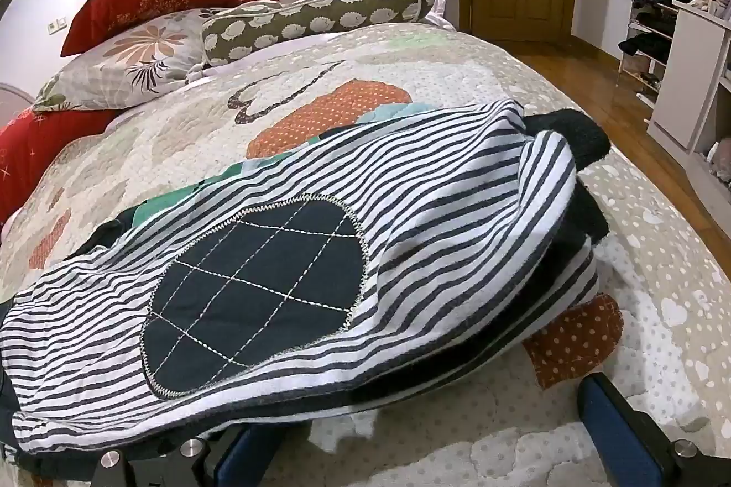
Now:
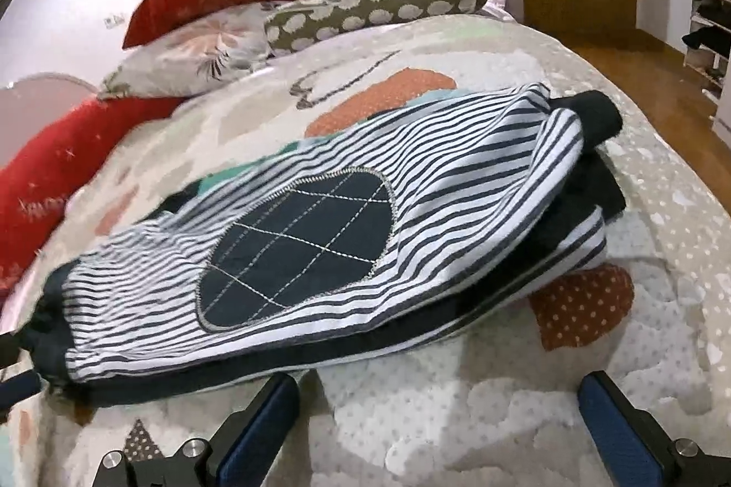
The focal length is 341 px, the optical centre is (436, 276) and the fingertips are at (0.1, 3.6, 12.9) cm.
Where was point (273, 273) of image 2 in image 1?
[231, 324]
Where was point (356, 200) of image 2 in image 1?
[316, 235]
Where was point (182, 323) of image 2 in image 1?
[130, 385]
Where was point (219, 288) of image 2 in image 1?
[167, 343]
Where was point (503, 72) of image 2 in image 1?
[459, 84]
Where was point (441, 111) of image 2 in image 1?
[406, 130]
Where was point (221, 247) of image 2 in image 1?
[163, 290]
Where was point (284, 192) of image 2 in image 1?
[230, 224]
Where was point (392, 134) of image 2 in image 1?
[352, 156]
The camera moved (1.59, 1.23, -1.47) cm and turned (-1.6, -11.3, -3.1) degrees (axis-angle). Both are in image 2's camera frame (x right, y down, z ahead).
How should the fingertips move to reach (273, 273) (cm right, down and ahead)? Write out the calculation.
Same point in image 1: (231, 324)
Lens distortion: too large to triangulate
Depth ≈ 13.6 cm
Right of the camera ≈ -7.1 cm
Down from the camera ≈ -0.1 cm
From the fingertips = (right, down, depth) - fingertips = (-7.1, -0.1, 13.6) - (0.1, 3.6, 12.9) = (-7.2, -3.7, 0.7) cm
If I closed now, would that point be between the fingertips? no
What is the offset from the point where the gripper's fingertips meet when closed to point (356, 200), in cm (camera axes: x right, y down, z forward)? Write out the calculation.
Same point in image 1: (316, 235)
Lens distortion: small
With the camera's turn undone = (316, 235) rotated by (1.6, 11.3, 3.1) degrees = (390, 223)
Parallax in x = 390 - 356 = 34 px
Pixels from centre = 390 - 436 = -46 px
Depth = (focal length · move right - pixels from centre · move ahead) / parallax = (341 · 1.59 - (-46) · (-1.47)) / 34 = (542.19 - 67.62) / 34 = 474.57 / 34 = 14.0 cm
Right of the camera ≈ -3.4 cm
Down from the camera ≈ -3.2 cm
From the fingertips = (right, down, depth) - fingertips = (-3.4, -3.2, 14.0) - (0.1, 3.6, 12.9) = (-3.5, -6.8, 1.1) cm
If I closed now, would that point be between the fingertips? no
